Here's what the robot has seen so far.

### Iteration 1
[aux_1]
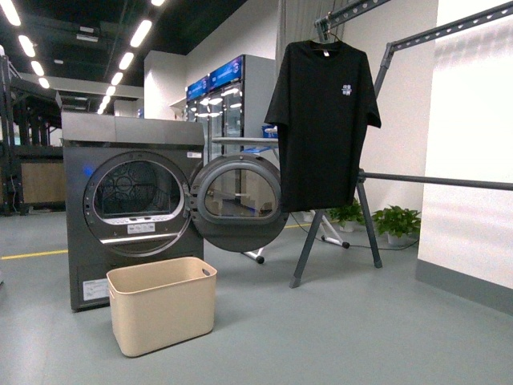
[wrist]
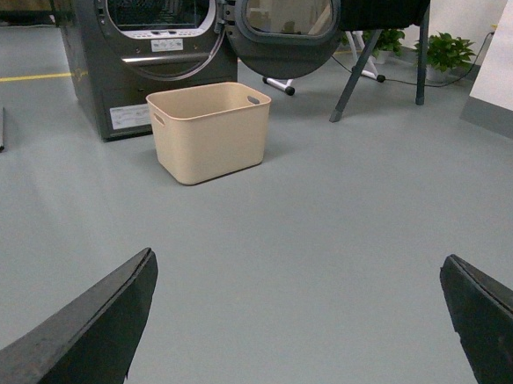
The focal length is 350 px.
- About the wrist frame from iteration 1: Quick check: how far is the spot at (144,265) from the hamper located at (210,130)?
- 40.9in.

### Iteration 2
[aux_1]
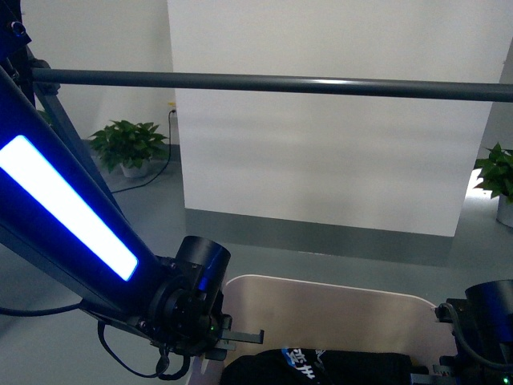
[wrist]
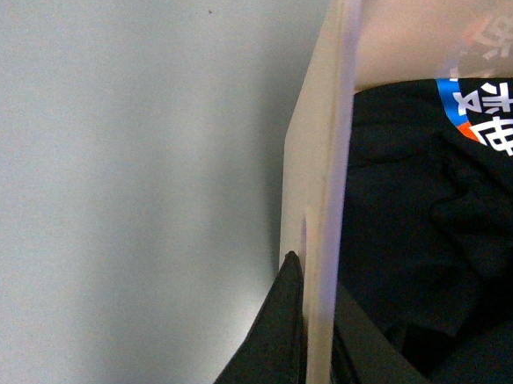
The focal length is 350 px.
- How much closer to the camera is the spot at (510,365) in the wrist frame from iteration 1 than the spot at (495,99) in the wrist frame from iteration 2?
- 6.9in.
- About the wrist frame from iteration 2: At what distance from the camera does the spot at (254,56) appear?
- 13.2in.
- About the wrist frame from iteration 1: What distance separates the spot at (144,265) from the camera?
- 3.6in.
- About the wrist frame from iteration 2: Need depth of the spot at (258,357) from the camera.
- 2.5in.
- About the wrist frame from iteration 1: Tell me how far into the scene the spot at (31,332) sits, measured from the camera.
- 2.7in.
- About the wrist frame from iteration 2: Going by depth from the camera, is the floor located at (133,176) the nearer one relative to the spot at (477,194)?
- Nope.
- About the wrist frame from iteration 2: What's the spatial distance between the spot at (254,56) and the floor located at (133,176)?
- 6.3in.
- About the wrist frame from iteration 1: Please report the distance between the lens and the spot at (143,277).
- 3.6in.
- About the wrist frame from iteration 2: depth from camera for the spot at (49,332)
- 12.2in.
